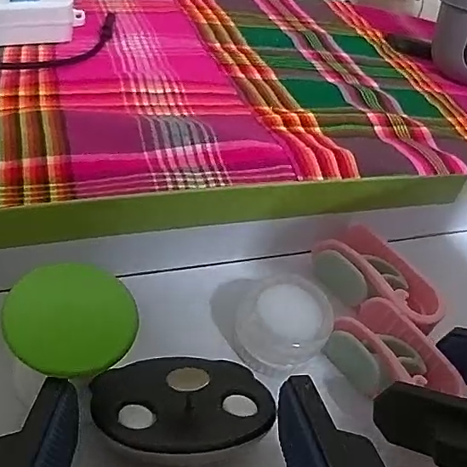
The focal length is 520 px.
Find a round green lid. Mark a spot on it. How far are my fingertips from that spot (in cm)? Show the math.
Where the fingertips would meet: pixel (175, 393), depth ≈ 13.1 cm
Round green lid: pixel (71, 321), depth ≈ 12.2 cm
Forward = object depth − fingertip depth = 12.2 − 13.1 = -0.9 cm
Right of the fingertips ≈ -2.5 cm
Down from the fingertips ≈ -1.9 cm
Distance = √(forward² + right² + down²) = √((-0.9)² + (-2.5)² + (-1.9)²) = 3.3 cm
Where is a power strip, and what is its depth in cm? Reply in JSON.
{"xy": [28, 6], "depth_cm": 26.8}
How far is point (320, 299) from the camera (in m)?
0.150
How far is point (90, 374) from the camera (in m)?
0.116
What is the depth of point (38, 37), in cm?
28.1
